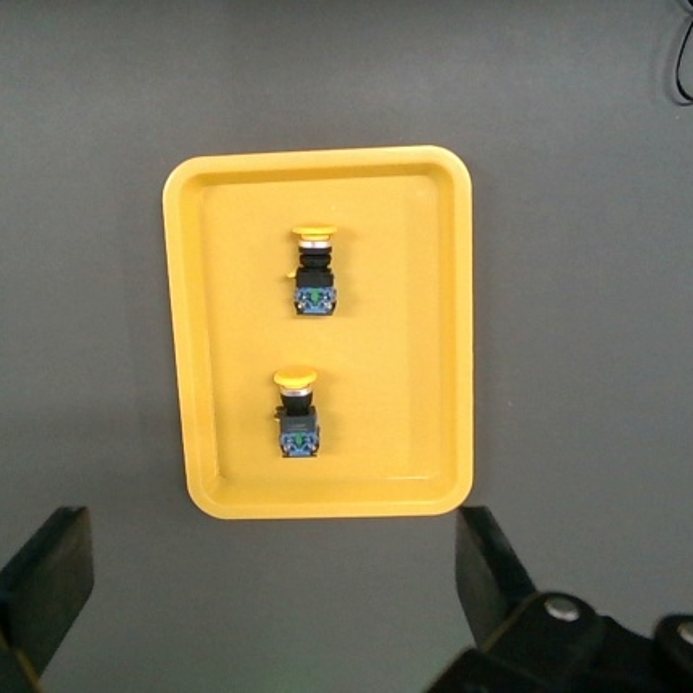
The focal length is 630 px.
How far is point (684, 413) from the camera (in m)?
0.576
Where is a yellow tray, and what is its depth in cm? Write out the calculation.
Position in the image: (392, 355)
Endpoints: (314, 153), (332, 516)
Apparent span = sqrt((332 - 314)**2 + (516 - 153)**2) = 363 px
True span ~ 33.5 cm
Distance from the camera = focal length * true span / apparent span = 630 * 33.5 / 363 = 58.1 cm
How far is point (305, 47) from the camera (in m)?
0.544
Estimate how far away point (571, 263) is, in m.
0.560
